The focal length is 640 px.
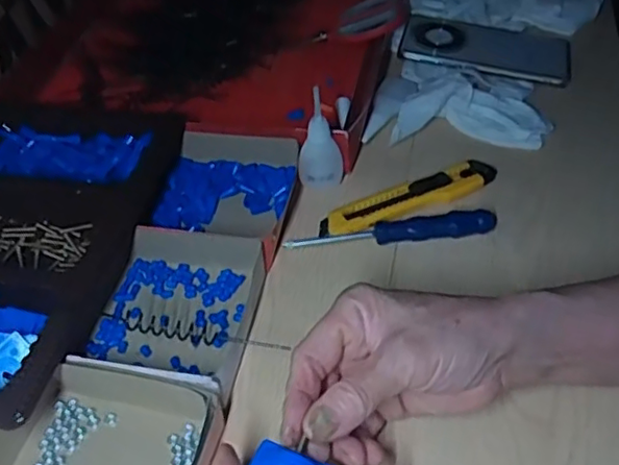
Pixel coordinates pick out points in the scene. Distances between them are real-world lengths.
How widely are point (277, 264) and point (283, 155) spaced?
0.107m

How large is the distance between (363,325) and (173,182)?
0.831 feet

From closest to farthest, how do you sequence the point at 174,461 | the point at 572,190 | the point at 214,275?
the point at 174,461
the point at 214,275
the point at 572,190

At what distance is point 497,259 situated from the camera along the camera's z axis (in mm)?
487

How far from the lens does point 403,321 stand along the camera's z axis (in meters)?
0.338

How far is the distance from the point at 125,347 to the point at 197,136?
7.55 inches

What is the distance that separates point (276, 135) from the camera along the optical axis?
0.525 metres

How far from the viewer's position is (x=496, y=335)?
334 mm

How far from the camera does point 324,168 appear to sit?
1.700 feet

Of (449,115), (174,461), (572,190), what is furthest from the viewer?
(449,115)

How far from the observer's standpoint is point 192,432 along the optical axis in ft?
1.262

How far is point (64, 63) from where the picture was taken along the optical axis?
2.216 ft

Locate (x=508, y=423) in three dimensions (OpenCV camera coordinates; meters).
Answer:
(0.116, 0.112, 0.377)

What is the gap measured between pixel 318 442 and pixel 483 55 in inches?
17.66

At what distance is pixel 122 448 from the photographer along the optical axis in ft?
1.255

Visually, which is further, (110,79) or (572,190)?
(110,79)

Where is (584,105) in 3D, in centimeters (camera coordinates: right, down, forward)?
(25.2, -11.6, 58.9)

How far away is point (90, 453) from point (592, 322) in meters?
0.298

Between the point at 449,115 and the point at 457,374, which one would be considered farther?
the point at 449,115

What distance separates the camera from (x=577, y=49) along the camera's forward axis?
0.635 metres

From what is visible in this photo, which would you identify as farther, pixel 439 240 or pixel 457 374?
pixel 439 240

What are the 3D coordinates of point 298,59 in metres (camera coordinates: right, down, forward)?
(-0.011, -0.174, 0.649)

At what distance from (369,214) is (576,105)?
243 millimetres
